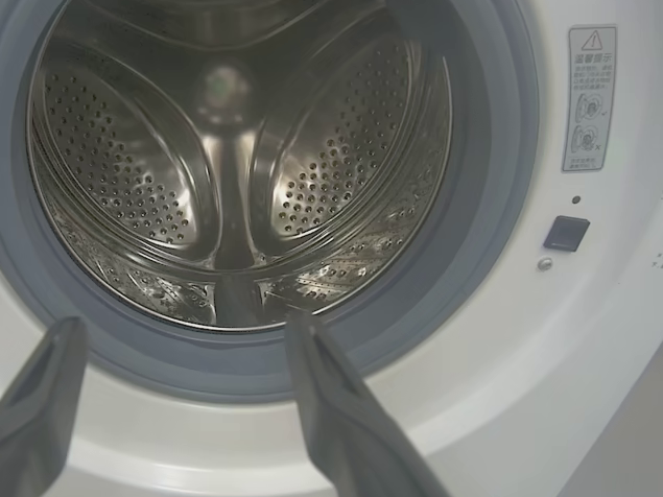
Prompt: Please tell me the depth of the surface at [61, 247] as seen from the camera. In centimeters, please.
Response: approx. 32.5 centimeters

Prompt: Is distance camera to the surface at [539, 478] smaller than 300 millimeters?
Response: no

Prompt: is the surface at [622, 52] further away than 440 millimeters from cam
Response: no

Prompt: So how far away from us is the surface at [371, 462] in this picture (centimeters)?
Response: approx. 7.3 centimeters

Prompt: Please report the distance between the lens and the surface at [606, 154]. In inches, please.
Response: approx. 13.7 inches

